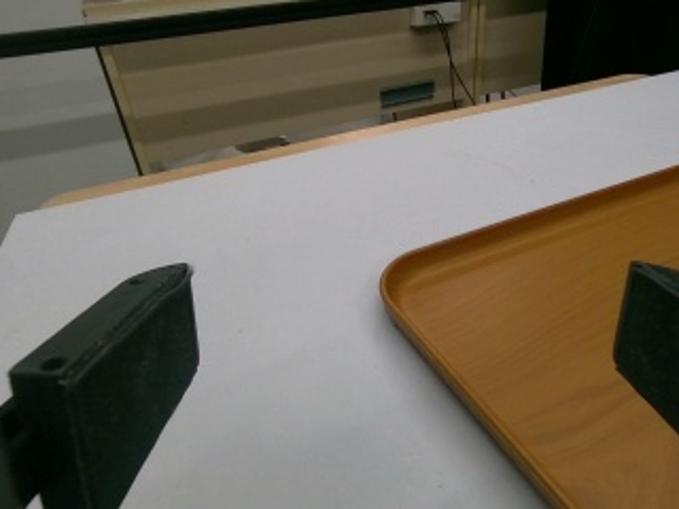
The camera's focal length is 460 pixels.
Farther one, the point at column 296, row 289 or the point at column 595, row 162? Answer: The point at column 595, row 162
In terms of distance to the camera, which is greater: the point at column 293, row 429 or the point at column 423, row 236? Answer: The point at column 423, row 236
What depth would a depth sensor at the camera report for the point at column 24, row 217? (in mm) A rough figure will do. Say it as you would aloud. Answer: Three hundred sixty-four millimetres
what is distance between the point at column 293, row 429 and the point at column 296, row 289
(in mm) A rough figure will do. Say it as you would aloud. Answer: Ninety millimetres
I'm checking: the point at column 119, row 117 further than 3000 millimetres from the camera? Answer: No
